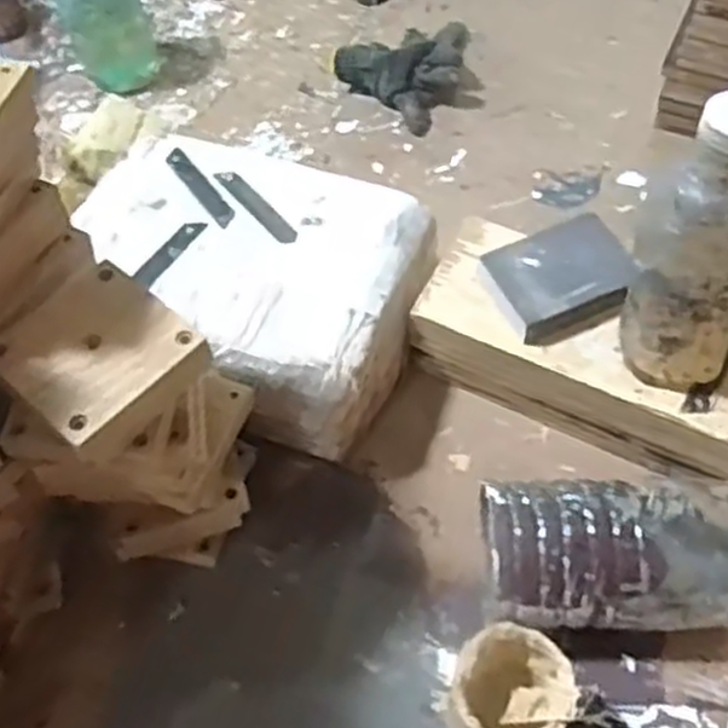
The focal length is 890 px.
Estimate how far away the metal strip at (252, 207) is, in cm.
68.5
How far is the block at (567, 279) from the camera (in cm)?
62.9
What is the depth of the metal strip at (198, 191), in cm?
70.0
